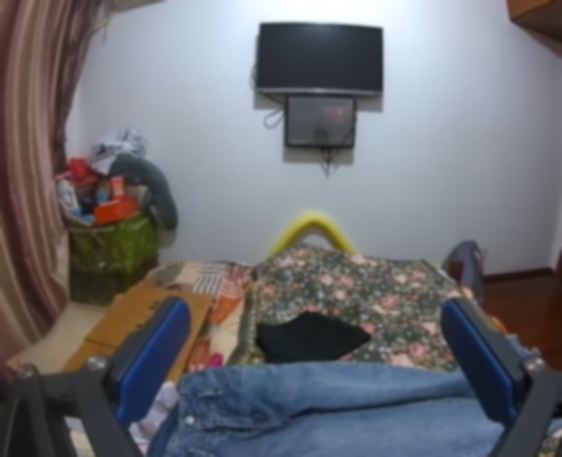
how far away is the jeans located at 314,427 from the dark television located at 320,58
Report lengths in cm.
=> 171
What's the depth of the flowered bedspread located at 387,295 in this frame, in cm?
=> 91
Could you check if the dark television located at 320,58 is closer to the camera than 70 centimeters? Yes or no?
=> No
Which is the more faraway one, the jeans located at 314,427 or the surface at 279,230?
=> surface at 279,230
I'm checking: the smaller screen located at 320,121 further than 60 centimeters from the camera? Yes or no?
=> Yes
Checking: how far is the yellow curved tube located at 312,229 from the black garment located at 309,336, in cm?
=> 115
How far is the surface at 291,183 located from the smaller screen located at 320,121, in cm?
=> 41
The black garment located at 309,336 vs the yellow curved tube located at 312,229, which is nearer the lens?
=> black garment
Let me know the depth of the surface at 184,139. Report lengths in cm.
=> 175
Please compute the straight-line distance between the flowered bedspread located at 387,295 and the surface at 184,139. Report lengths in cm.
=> 148
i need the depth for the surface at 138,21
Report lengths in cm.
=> 154
